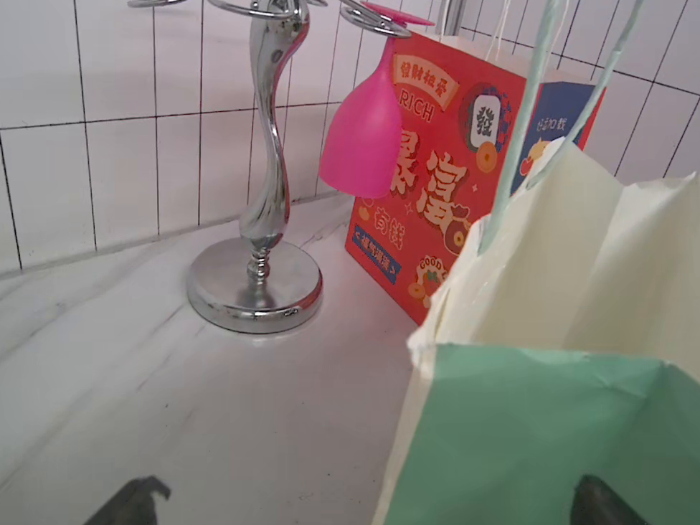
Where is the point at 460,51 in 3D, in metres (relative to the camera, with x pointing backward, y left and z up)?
(-0.438, -0.103, 0.184)

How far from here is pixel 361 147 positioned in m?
0.464

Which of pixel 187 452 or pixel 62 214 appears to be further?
pixel 62 214

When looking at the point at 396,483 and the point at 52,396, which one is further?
the point at 52,396

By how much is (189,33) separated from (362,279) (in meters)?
0.332

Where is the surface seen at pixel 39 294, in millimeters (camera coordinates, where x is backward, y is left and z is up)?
(-463, 297, -27)

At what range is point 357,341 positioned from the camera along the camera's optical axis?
499 mm

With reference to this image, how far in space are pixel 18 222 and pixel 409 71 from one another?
0.437 meters

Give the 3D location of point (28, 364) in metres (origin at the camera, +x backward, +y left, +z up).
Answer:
(-0.398, 0.261, -0.077)

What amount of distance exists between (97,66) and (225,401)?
0.340 metres

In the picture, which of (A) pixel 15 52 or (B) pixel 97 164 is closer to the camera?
(A) pixel 15 52

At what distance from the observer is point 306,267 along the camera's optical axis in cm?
54.6

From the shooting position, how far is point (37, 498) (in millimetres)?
318

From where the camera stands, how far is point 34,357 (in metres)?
0.404

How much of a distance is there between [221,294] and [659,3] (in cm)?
63.4

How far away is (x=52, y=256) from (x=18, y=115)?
154 millimetres

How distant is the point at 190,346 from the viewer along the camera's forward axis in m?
0.450

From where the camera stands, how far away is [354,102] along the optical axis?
45.9cm

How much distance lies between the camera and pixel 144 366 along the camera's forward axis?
419 millimetres

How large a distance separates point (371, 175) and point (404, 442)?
38.7 cm

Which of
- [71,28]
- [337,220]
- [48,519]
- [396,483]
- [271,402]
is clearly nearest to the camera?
[396,483]

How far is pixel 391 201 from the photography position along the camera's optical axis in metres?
0.544

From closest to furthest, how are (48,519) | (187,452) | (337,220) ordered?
(48,519), (187,452), (337,220)
